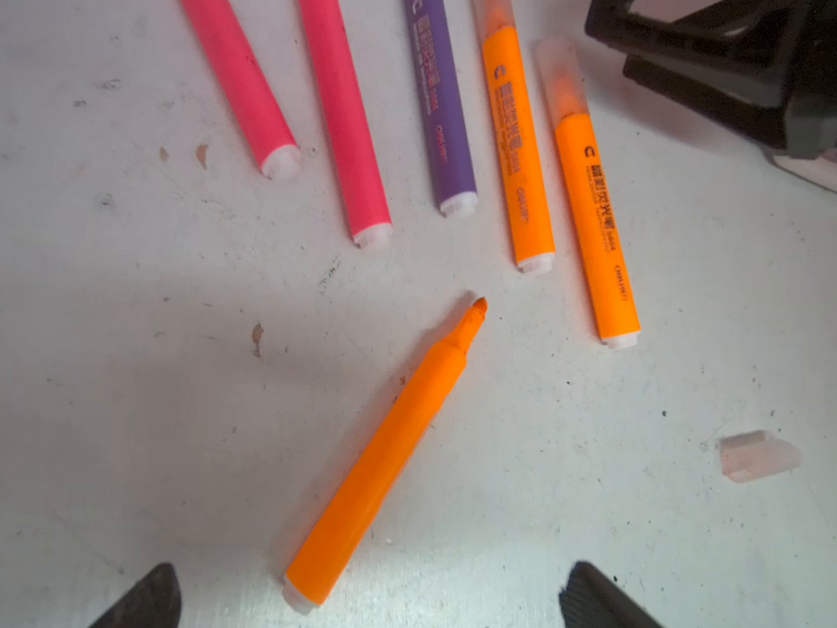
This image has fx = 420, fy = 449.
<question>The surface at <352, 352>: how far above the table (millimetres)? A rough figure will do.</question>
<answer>0 mm</answer>
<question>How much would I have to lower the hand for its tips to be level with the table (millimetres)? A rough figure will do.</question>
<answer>55 mm</answer>
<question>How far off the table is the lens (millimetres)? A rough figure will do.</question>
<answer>150 mm</answer>
